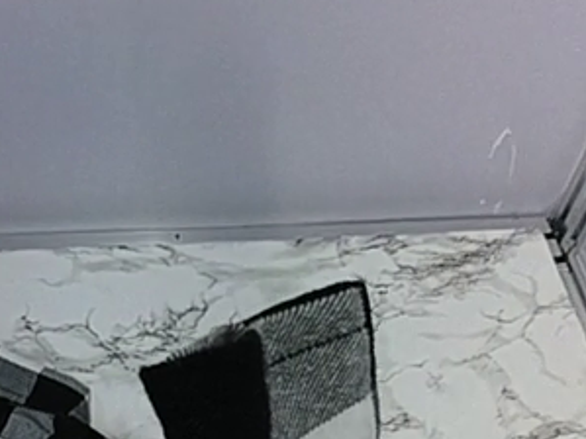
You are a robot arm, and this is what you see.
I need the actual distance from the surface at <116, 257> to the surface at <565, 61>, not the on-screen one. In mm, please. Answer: 407 millimeters
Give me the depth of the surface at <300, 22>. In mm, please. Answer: 460 millimeters
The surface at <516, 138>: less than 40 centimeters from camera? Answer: no
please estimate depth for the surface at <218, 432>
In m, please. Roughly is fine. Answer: 0.09 meters
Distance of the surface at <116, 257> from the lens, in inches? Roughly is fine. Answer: 22 inches
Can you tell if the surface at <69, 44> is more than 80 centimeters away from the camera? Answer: no
